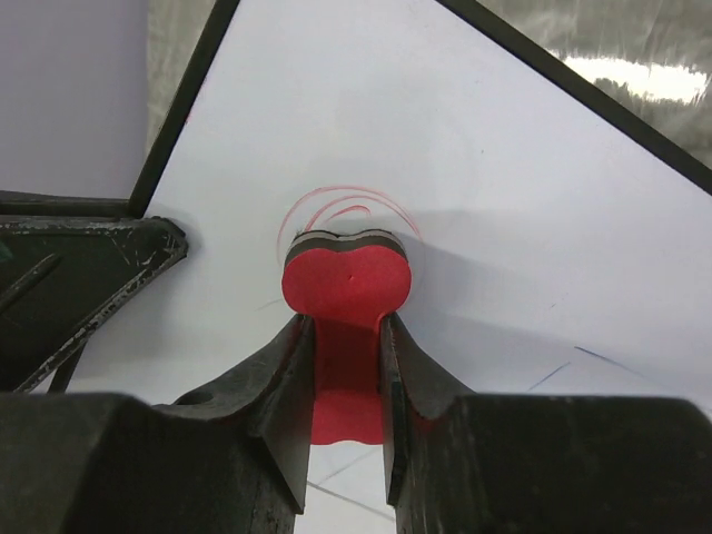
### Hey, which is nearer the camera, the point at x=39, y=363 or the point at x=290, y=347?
the point at x=290, y=347

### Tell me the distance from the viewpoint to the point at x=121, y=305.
roughly 14.4 centimeters

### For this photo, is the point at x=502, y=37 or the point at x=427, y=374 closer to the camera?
the point at x=427, y=374

